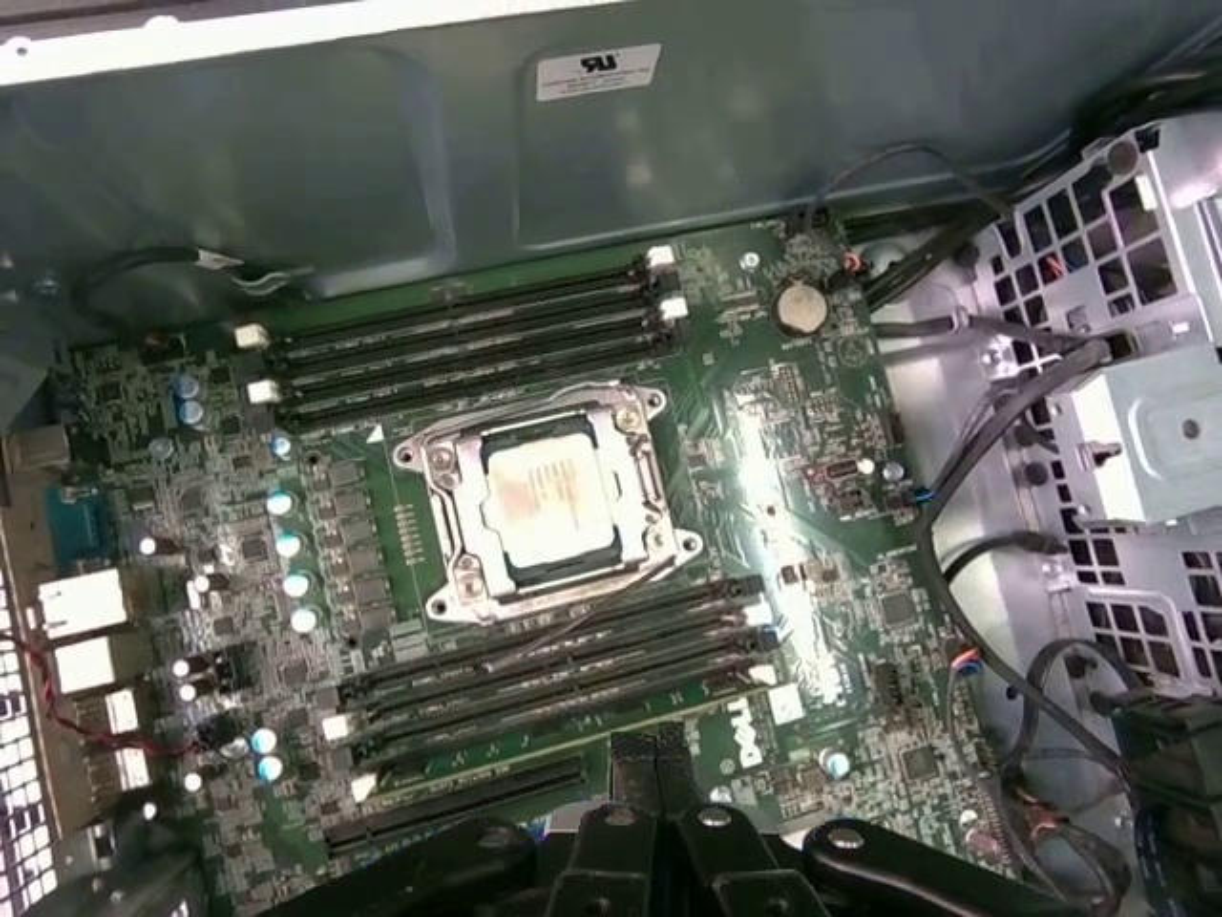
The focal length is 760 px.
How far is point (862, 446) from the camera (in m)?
0.300
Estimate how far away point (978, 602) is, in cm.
31.1
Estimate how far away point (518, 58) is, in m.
0.172
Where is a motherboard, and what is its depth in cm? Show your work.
Pixel: (461, 530)
Endpoints: (59, 683), (909, 541)
Apparent size = √((909 − 59)² + (683 − 541)²) = 862 px
Real size ≈ 29.5 cm
Distance = focal length × real size / apparent size = 760 × 29.5 / 862 = 26.0 cm
